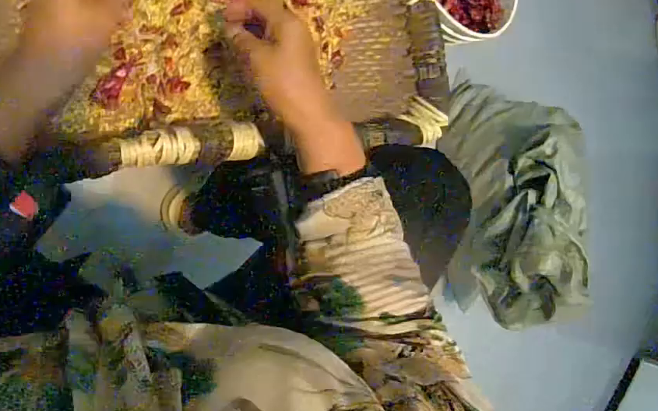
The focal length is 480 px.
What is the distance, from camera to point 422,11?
539 mm

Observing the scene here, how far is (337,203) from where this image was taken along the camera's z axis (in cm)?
37.4

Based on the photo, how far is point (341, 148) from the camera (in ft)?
1.25

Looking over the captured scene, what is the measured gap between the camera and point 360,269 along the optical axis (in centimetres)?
36.7

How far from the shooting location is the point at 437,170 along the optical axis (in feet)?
1.70

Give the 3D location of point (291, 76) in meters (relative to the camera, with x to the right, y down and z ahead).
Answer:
(-0.029, -0.105, 0.382)

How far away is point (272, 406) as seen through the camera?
0.692ft

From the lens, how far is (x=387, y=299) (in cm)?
36.6

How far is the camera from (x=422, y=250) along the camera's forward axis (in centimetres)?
49.6

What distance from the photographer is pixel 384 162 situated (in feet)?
1.67

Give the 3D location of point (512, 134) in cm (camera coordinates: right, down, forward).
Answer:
(38.6, -14.2, 94.0)

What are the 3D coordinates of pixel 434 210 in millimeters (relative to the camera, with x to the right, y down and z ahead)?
(114, 6, 506)
